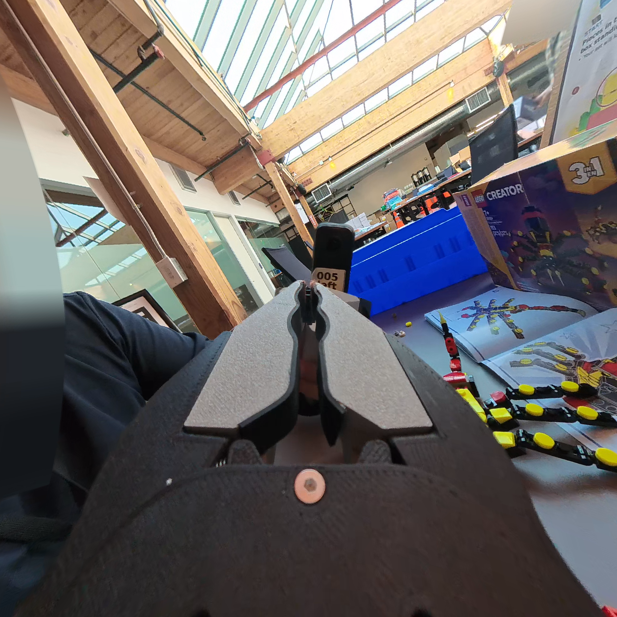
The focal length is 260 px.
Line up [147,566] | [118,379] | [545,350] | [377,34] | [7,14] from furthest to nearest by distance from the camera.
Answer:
[377,34] → [7,14] → [118,379] → [545,350] → [147,566]

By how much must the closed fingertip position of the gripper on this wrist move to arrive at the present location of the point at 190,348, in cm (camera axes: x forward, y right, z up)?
(28.4, -19.9, -8.2)

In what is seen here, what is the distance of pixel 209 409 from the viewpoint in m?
0.068

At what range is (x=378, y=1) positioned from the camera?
440.4 centimetres

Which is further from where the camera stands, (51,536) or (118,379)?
(118,379)

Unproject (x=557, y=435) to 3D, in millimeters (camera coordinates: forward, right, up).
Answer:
(154, 148, -75)

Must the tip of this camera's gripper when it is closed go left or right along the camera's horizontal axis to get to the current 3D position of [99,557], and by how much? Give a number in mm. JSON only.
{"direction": "left", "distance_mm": 33}

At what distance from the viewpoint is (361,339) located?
0.094 metres

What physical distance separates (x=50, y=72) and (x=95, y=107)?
164 millimetres

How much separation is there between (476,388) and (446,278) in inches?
10.64

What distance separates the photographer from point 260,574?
40mm

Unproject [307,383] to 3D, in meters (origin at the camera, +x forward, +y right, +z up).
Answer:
(0.238, -0.001, -0.069)

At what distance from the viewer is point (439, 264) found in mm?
418

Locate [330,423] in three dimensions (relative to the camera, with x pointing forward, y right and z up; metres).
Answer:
(0.075, 0.006, -0.034)

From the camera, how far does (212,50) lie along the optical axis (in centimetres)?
384.6

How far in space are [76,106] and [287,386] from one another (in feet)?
4.878

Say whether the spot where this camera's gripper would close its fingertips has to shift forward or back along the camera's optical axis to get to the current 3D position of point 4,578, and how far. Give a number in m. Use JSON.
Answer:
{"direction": "forward", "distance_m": 0.064}

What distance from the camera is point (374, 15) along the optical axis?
4139 mm

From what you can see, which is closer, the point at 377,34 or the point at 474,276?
the point at 474,276

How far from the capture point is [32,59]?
94.4 centimetres

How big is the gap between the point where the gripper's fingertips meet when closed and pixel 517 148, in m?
1.513

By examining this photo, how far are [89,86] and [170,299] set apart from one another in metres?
2.318

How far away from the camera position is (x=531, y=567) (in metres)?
0.041

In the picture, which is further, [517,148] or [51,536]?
[517,148]

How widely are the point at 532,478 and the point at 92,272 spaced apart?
296.6cm

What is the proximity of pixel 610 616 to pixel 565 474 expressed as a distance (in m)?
0.058

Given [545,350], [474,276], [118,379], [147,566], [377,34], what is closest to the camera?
[147,566]
